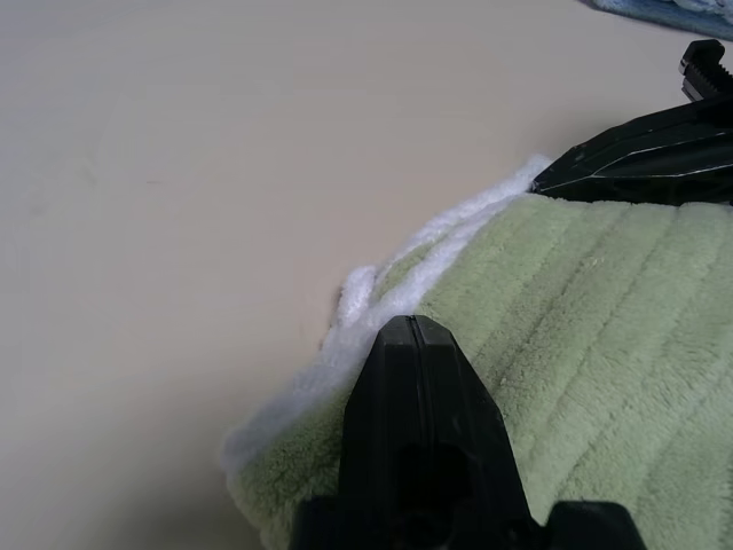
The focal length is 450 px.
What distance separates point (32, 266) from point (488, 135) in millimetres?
199

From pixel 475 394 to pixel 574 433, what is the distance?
38mm

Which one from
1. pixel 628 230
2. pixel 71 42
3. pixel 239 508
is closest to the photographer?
pixel 239 508

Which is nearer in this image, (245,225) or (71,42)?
(245,225)

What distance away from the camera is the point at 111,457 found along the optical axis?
4.81 inches

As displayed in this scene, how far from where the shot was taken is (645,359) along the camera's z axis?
0.476 ft

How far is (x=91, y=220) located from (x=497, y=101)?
0.657ft

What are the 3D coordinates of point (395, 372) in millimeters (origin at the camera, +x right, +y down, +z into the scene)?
(8, 27, 129)

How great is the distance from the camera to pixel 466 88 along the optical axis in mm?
243

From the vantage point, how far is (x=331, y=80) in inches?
9.64

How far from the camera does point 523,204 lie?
0.19 m

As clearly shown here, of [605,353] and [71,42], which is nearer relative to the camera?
[605,353]

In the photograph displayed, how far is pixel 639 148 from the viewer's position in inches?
6.42

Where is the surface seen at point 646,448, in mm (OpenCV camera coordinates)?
(82, 50, 132)

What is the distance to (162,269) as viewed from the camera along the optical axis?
164 mm

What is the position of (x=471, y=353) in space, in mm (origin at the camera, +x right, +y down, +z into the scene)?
(37, 26, 159)

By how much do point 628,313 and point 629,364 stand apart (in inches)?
0.82

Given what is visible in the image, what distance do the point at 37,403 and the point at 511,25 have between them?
12.61 inches

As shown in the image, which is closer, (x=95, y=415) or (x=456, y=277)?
(x=95, y=415)

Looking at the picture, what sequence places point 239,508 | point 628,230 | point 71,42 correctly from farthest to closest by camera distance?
point 71,42, point 628,230, point 239,508

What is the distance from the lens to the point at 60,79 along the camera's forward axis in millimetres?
242

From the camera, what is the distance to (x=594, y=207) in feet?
0.55

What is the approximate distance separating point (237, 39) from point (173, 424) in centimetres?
23.7
